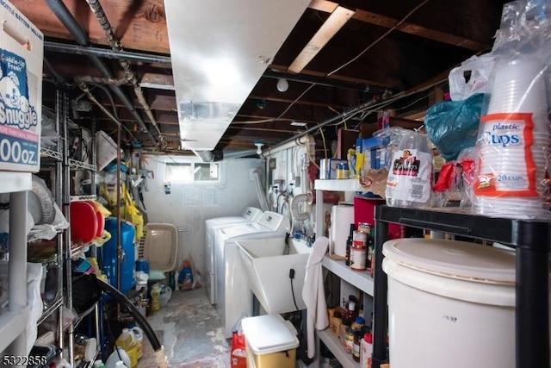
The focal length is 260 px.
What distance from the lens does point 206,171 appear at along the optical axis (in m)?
4.66

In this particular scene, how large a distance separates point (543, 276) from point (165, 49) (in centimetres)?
145

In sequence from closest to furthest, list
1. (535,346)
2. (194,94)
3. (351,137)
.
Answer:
(535,346) < (194,94) < (351,137)

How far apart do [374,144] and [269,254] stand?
210 centimetres

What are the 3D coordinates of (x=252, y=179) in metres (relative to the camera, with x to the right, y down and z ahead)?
(-0.41, -0.08, 4.75)

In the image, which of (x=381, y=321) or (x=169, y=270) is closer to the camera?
(x=381, y=321)

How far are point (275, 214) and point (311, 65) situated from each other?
7.30 feet

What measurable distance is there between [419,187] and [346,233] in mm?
796

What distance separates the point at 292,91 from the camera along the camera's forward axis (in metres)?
1.92

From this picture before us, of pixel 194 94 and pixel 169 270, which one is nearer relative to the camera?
pixel 194 94

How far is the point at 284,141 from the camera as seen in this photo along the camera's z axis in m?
3.33

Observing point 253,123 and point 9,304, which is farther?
point 253,123

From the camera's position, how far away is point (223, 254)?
2914 mm

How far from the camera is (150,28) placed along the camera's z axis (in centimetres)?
116

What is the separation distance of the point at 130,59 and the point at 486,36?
1.63 m

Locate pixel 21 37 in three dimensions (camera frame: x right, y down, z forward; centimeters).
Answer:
(-68, -39, 70)

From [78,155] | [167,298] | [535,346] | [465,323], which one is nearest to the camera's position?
[535,346]

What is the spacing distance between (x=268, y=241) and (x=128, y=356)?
65.1 inches

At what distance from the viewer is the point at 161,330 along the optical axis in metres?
3.07

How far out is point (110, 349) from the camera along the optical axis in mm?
2449

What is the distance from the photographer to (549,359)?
1.30 ft

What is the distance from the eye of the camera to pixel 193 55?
95 centimetres

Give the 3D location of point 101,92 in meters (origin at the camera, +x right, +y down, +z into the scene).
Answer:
(-1.33, -0.70, 2.01)
